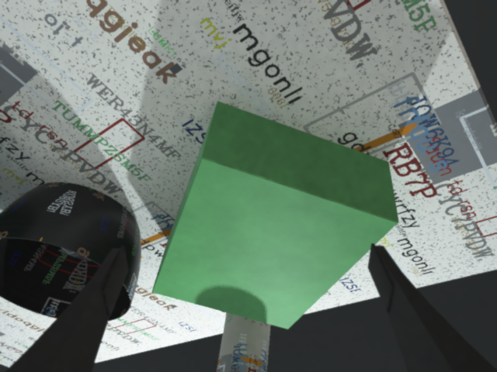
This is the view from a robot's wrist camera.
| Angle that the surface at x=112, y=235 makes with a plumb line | 7° |
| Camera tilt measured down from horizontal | 43° |
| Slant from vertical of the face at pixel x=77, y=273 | 15° |
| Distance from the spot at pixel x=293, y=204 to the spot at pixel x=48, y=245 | 306 mm |
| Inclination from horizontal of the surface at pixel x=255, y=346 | 90° |
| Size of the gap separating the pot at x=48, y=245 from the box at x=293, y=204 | 15 mm |
